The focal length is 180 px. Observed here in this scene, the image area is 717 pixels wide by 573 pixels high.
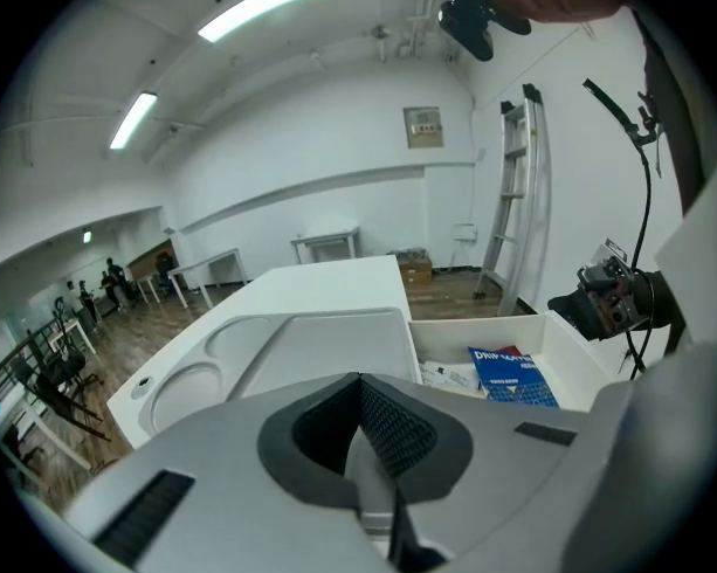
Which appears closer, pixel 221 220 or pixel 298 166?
pixel 298 166

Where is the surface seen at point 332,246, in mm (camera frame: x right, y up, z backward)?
(-382, 601, -2575)

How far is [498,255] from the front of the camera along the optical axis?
150.2cm

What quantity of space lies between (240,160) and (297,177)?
1.056m

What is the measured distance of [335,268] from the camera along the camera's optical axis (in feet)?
2.187

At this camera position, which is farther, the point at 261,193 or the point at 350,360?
the point at 261,193

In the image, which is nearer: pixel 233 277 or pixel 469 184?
pixel 469 184

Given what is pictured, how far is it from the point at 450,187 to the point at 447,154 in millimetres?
437

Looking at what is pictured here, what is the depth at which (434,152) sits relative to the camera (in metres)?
1.844

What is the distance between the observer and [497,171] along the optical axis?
1418 mm

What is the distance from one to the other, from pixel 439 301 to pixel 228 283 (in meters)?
3.840

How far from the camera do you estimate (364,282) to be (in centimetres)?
50.5

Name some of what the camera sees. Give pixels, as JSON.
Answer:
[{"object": "blue packet", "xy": [508, 375]}]

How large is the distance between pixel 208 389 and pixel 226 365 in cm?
3.1

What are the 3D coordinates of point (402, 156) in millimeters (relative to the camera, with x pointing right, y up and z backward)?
(563, 1666, -1924)

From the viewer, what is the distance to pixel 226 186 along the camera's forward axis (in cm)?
227.8

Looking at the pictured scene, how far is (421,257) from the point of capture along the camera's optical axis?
2392 millimetres

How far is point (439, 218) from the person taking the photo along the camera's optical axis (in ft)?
7.254
